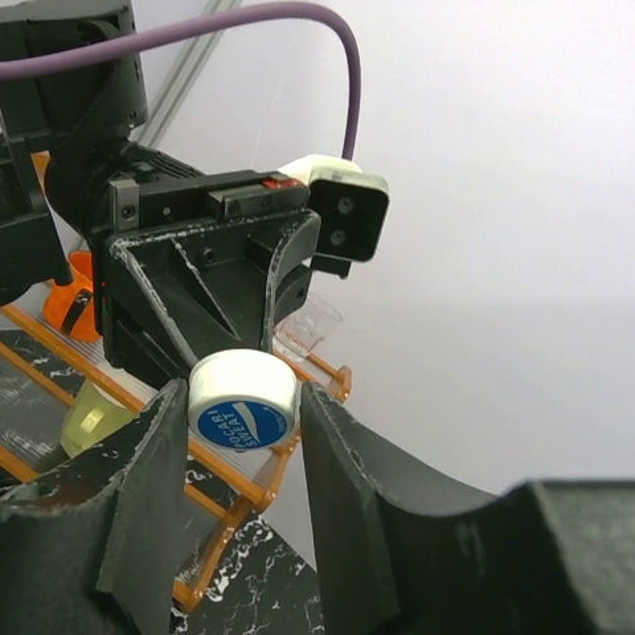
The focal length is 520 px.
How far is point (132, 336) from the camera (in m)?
0.199
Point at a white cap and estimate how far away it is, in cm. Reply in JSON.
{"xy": [242, 390], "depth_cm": 13.0}
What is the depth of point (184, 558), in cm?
66.0
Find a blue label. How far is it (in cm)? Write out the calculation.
Location: (232, 423)
Opposite edges: (197, 425), (286, 425)
Span in the image = 286 - 197 = 89 px
Physical span ≈ 2.4 cm
Distance from the camera = focal length * physical span / span in the image = 520 * 2.4 / 89 = 14.0 cm
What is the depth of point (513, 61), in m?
0.659
